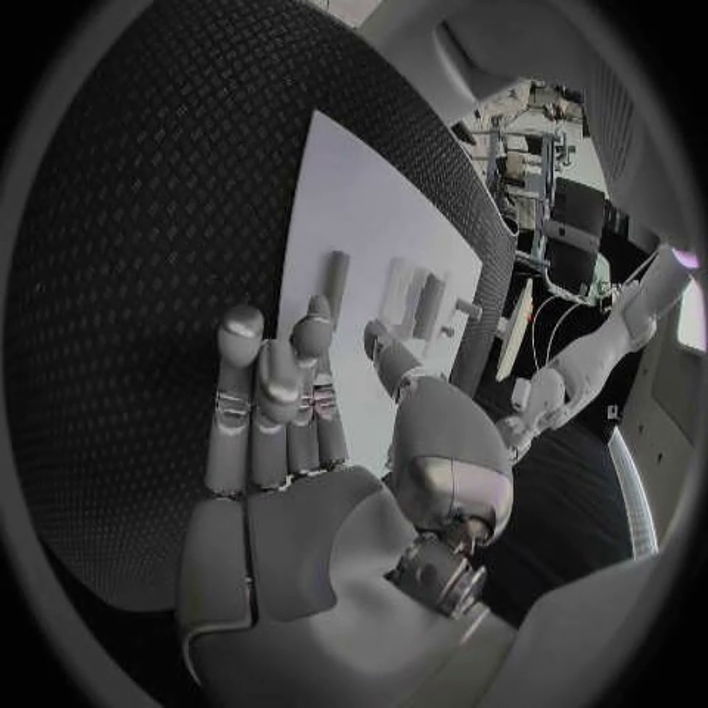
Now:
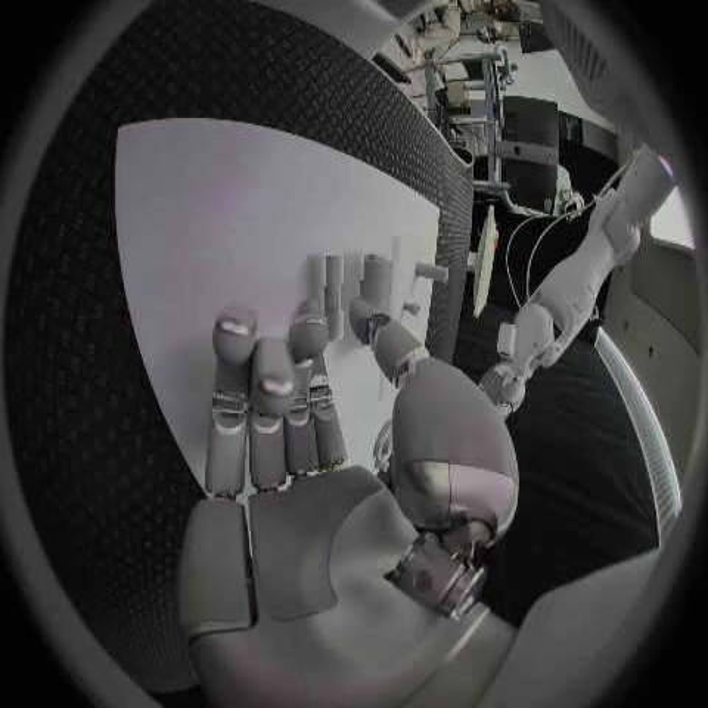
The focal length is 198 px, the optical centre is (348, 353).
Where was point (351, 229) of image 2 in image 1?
[420, 252]
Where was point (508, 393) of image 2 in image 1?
[515, 441]
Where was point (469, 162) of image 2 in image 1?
[515, 232]
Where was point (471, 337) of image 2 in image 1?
[489, 403]
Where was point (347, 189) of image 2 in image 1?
[423, 223]
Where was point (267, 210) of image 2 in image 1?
[378, 215]
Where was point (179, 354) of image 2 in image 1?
[303, 272]
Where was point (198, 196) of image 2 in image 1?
[344, 184]
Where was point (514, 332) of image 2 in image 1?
[528, 387]
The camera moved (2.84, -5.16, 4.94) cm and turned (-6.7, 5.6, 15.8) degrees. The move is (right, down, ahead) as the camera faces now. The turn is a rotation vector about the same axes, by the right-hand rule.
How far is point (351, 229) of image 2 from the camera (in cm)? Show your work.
In image 1: (420, 252)
Lens distortion: too large to triangulate
Depth by eye ≈ 15.2 cm
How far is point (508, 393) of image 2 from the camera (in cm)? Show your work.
In image 1: (515, 441)
Lens distortion: too large to triangulate
Depth by eye ≈ 31.8 cm
